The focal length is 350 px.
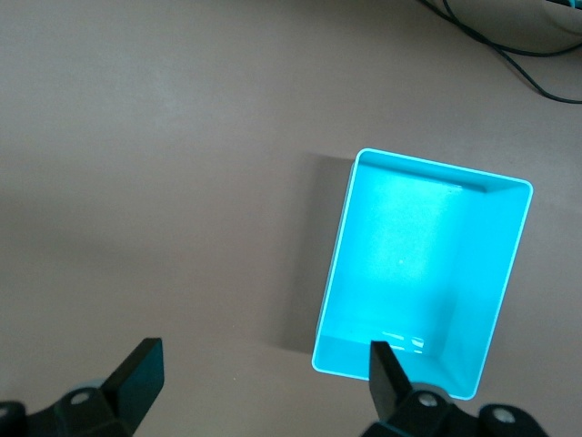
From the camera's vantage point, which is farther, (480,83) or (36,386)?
(36,386)

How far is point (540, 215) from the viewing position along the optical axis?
568mm

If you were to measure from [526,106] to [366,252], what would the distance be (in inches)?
13.42

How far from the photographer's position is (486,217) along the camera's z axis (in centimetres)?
54.6

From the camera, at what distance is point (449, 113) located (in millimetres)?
555

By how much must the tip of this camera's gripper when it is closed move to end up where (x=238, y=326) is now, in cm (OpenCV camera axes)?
(-8.3, 12.3, 44.0)

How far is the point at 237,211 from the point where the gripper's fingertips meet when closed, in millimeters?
432

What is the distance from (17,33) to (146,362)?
2.208ft

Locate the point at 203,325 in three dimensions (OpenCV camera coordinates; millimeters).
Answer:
(-155, 182, 606)

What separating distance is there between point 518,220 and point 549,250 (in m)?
0.17

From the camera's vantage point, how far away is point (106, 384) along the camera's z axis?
114 millimetres

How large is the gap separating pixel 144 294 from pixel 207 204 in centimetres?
19.3

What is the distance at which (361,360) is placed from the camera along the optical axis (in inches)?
21.55

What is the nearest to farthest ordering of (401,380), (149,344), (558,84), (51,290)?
(401,380) → (149,344) → (558,84) → (51,290)

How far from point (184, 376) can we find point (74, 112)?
0.48m

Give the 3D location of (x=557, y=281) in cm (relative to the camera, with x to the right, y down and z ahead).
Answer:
(44.1, 10.3, 58.0)

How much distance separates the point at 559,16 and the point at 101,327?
896mm

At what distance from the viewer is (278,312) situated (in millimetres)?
599

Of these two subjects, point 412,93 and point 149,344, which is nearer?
point 149,344

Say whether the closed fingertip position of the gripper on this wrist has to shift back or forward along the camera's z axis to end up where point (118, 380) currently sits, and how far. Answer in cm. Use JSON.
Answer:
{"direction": "back", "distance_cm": 4.8}

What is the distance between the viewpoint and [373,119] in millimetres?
559

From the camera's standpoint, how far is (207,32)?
0.55m

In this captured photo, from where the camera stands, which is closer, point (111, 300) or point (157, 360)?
point (157, 360)

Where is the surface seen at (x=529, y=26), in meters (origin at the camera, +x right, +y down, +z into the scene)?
(0.363, -0.296, 0.536)

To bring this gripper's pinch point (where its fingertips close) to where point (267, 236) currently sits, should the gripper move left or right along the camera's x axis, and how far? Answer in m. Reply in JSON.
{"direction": "left", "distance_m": 0.031}

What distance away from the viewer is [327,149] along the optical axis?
56.6 centimetres

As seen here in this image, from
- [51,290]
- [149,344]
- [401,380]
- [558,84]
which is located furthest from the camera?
[51,290]
